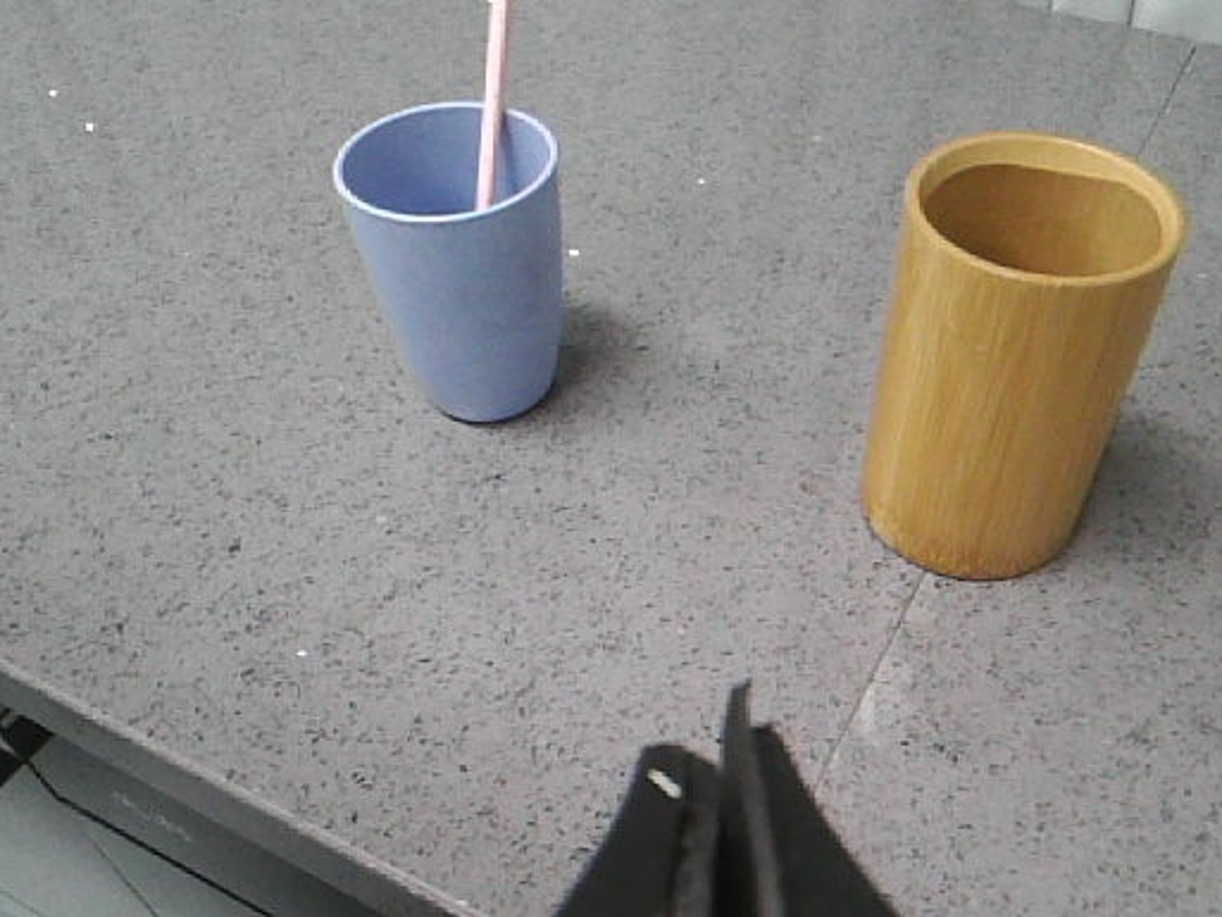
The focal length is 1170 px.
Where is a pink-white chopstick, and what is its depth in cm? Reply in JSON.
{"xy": [491, 65], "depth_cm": 43.1}
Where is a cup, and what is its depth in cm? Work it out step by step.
Pixel: (465, 279)
Edges: (442, 103), (456, 417)
Size in pixels = √((456 − 442)² + (417 − 103)²) = 314 px
True size ≈ 11.9 cm
Distance = focal length × true size ÷ size in pixels = 1170 × 11.9 ÷ 314 = 44.3 cm
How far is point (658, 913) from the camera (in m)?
0.082
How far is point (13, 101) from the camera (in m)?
0.659
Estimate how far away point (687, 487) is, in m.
0.454
